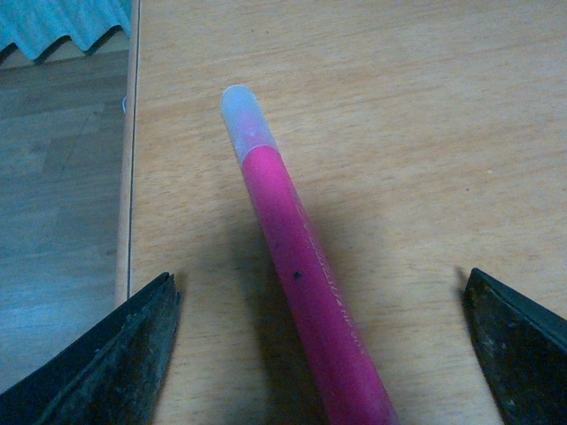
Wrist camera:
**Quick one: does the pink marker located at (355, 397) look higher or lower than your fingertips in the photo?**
Lower

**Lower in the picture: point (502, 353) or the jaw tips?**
Point (502, 353)

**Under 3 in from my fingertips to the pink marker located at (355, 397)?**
Yep

